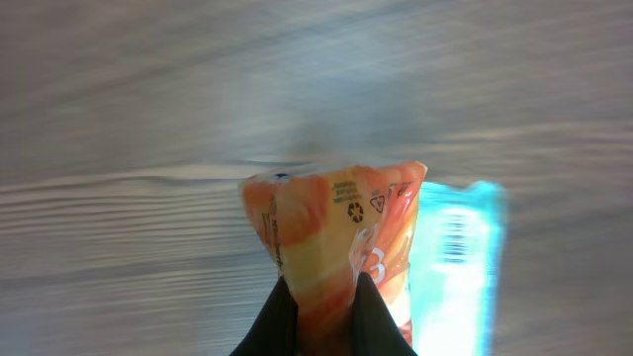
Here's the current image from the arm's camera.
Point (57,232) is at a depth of 24.6cm.
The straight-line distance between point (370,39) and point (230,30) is 10.1cm.
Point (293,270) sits 7.6cm from the camera.
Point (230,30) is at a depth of 23.0cm.
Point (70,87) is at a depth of 23.3cm.
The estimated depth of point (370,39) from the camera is 23.2cm.
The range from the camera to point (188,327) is 25.7cm.
